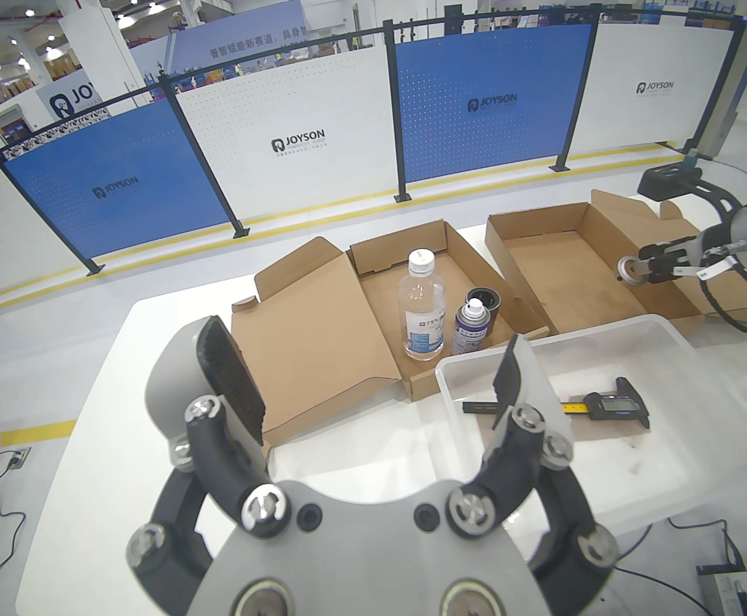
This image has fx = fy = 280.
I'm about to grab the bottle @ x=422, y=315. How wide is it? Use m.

0.063 meters

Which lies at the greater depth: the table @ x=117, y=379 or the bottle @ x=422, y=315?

the table

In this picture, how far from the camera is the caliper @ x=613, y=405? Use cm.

34.5 centimeters

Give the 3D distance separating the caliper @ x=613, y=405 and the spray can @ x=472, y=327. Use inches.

8.2 inches

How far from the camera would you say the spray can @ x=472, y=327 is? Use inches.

14.4 inches

